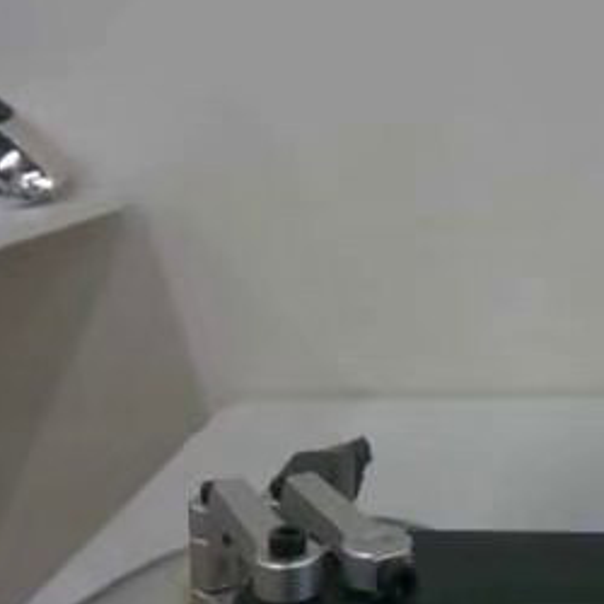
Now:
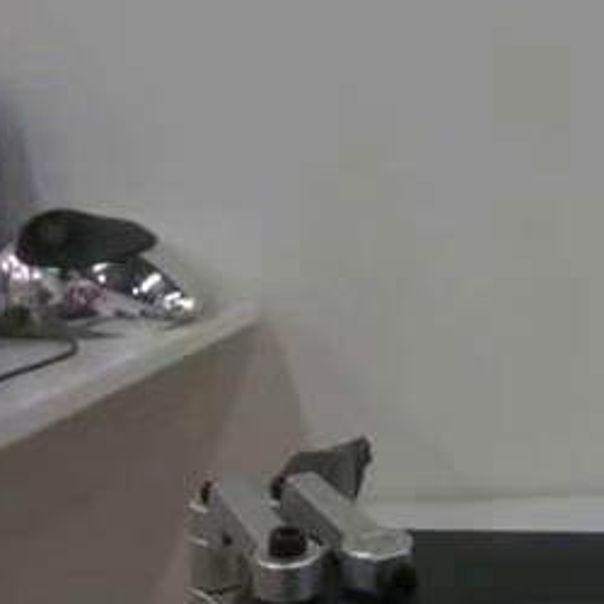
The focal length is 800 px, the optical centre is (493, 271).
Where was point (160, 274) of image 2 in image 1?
[18, 151]
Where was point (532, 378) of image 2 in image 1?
[407, 280]
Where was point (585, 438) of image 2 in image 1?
[457, 342]
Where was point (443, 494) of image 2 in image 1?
[313, 391]
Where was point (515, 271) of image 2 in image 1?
[396, 171]
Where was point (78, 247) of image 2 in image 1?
out of view
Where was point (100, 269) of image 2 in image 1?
out of view
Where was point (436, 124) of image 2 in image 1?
[321, 12]
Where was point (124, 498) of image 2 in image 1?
out of view
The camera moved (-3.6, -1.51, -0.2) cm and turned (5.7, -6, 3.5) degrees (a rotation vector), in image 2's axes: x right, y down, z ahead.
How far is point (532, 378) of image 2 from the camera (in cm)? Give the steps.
In image 1: (407, 280)
Lens distortion: small
Corrected for the turn = (407, 280) rotated by (-5.7, 6, -3.5) degrees = (494, 362)
Shift in x = 494 - 532 = -38 px
Pixels from centre = 494 - 493 = 1 px
Depth = (focal length × move right - pixels from centre × move ahead) / shift = (800 × (-3.6) - 1 × (-0.2)) / (-38) = (-2880 - (-0.2)) / (-38) = -2879.8 / (-38) = 75.8 cm
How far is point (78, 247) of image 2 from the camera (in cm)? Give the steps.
In image 1: out of view, so can't triangulate
Estimated depth ≈ 73.7 cm
